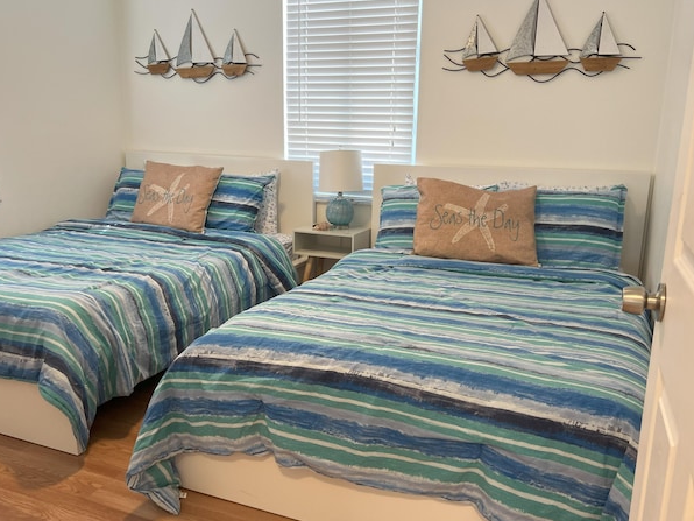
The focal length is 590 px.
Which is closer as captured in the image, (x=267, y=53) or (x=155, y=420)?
(x=155, y=420)

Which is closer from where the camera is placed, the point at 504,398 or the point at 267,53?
the point at 504,398

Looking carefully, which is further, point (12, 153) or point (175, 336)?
point (12, 153)

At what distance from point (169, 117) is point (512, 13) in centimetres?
228

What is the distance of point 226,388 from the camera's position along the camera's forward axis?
69.4 inches

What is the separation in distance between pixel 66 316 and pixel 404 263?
1402 millimetres

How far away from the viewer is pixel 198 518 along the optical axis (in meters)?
1.85

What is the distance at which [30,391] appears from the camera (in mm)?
2186

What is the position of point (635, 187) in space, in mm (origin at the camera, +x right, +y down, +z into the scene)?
(1422, -362, 2903)

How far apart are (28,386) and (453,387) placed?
5.24 ft

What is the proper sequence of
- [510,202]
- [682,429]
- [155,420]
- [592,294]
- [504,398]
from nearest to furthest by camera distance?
1. [682,429]
2. [504,398]
3. [155,420]
4. [592,294]
5. [510,202]

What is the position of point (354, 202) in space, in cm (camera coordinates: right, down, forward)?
(5, -36, 361)

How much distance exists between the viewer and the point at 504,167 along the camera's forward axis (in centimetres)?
317

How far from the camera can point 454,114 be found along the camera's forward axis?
3248 millimetres

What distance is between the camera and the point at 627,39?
284 cm

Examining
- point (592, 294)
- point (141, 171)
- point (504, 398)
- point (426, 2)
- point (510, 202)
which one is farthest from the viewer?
point (141, 171)

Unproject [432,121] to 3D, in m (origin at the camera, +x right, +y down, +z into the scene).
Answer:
(0.48, -0.78, 3.30)

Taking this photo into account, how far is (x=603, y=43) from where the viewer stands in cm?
284

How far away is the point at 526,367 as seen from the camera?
1574 mm

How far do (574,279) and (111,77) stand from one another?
3.24 metres

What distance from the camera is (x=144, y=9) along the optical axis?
3872 millimetres

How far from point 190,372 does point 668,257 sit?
1386 millimetres

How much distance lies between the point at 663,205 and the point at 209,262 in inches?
79.6
